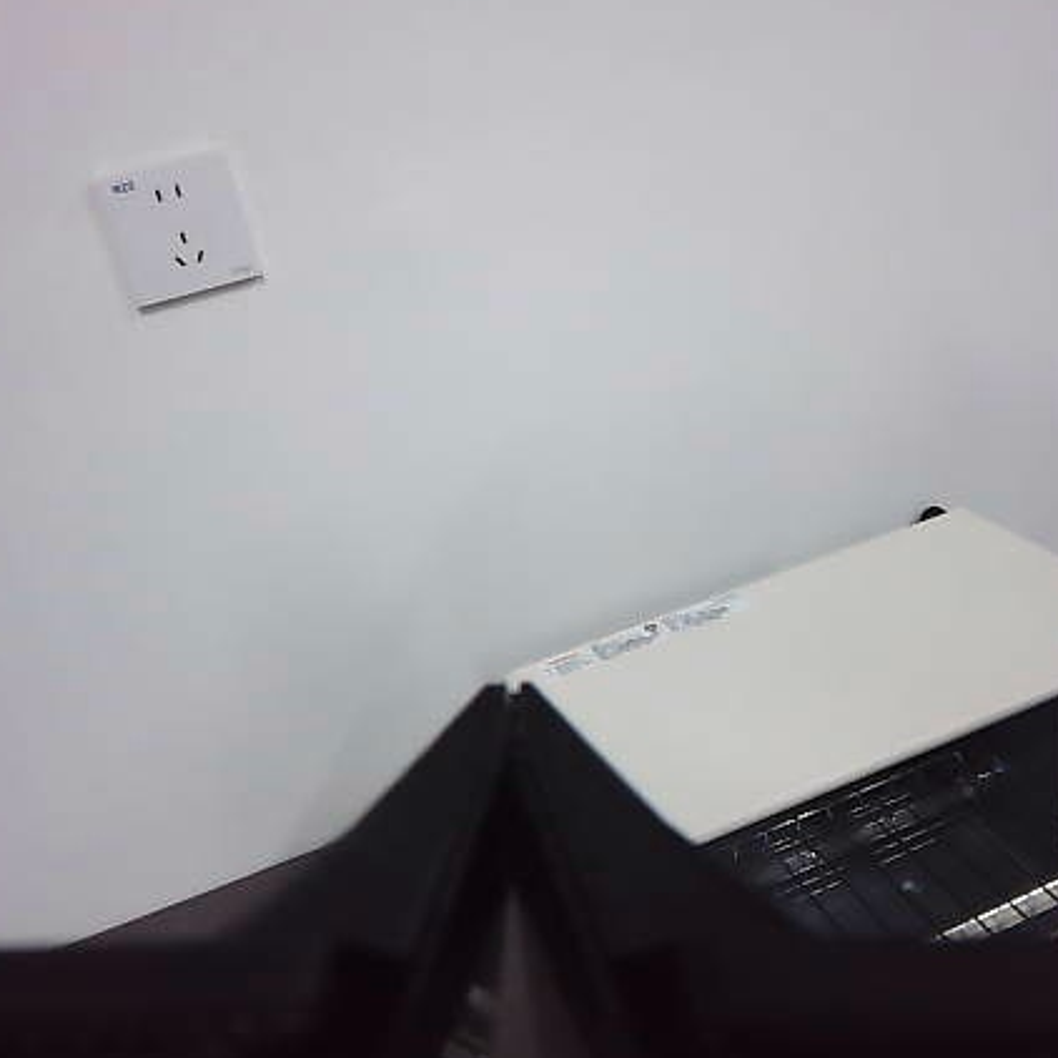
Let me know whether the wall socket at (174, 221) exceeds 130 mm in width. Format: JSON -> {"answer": false}
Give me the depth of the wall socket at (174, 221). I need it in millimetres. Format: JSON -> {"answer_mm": 758}
